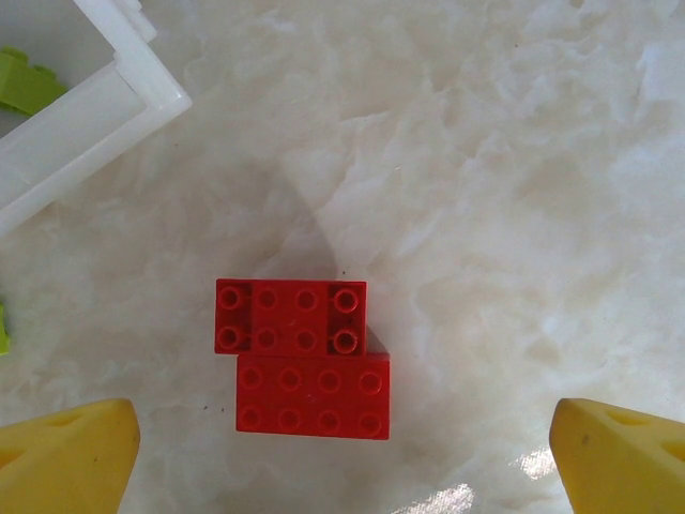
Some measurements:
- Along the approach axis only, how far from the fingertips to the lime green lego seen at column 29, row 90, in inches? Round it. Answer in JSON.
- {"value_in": 5}
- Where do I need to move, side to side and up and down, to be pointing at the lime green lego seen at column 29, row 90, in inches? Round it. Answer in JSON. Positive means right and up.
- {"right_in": -6, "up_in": 2}
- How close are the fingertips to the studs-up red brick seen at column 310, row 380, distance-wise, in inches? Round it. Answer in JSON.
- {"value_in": 3}
